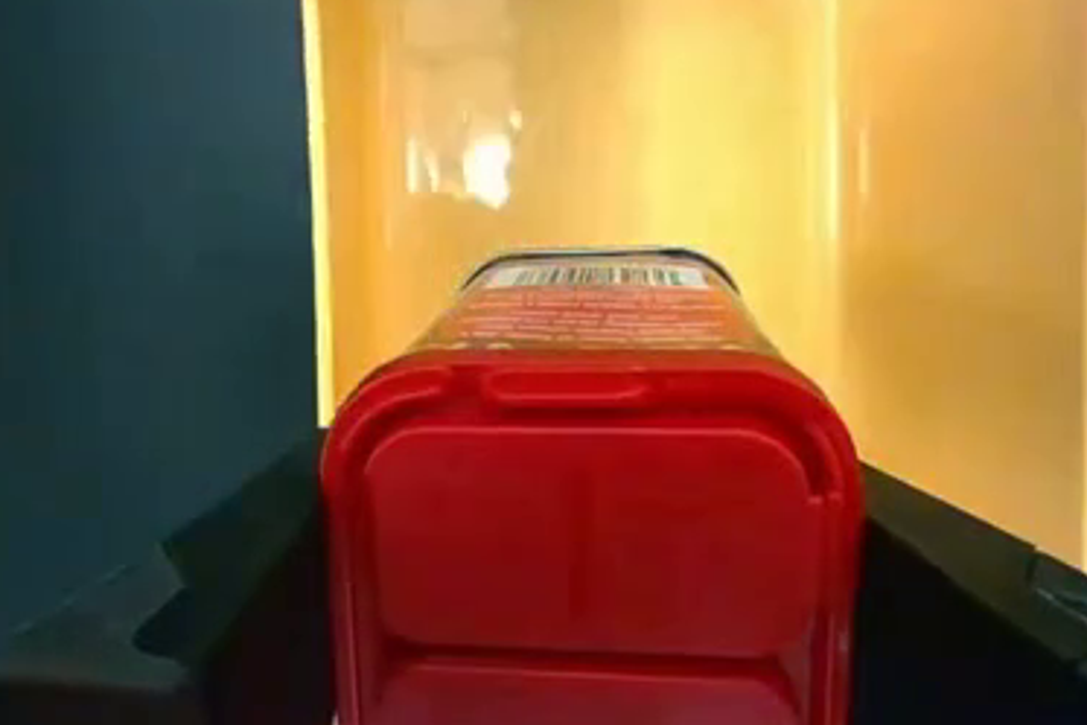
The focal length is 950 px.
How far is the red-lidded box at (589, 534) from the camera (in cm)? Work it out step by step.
Real span ≈ 4.5 cm
Edges: (327, 534), (861, 534)
Span in pixels = 861 - 327 = 534 px
Distance from the camera = focal length · real span / span in pixels = 950 · 4.5 / 534 = 8.0 cm
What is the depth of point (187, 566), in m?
0.071
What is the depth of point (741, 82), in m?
0.234
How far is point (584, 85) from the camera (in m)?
0.231
